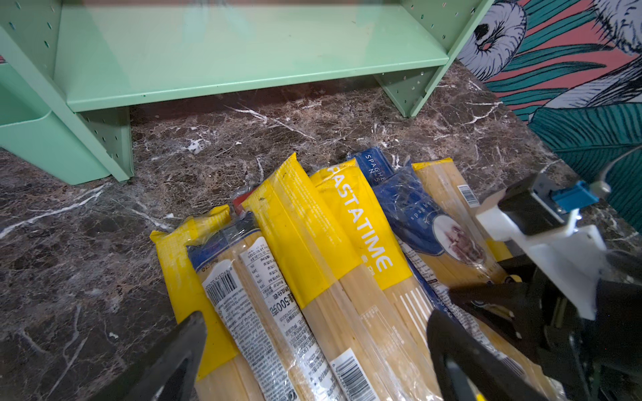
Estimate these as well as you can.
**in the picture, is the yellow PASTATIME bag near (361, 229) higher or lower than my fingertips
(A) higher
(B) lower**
A

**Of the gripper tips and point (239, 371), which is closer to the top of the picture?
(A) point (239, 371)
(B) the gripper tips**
B

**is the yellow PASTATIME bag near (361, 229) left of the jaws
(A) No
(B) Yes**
A

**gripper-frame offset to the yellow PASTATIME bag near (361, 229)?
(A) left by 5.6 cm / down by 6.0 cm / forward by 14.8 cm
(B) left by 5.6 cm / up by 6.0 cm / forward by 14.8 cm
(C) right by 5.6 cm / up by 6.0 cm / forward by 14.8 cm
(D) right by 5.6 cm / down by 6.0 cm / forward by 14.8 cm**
D

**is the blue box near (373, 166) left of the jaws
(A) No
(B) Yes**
A

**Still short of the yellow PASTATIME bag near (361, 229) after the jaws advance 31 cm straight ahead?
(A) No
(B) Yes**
A

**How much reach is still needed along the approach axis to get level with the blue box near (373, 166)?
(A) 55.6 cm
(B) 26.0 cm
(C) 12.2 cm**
B

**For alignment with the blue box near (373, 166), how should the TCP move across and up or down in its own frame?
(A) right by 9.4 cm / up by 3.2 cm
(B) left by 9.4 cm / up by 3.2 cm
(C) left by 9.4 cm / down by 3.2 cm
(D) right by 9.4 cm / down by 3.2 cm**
D

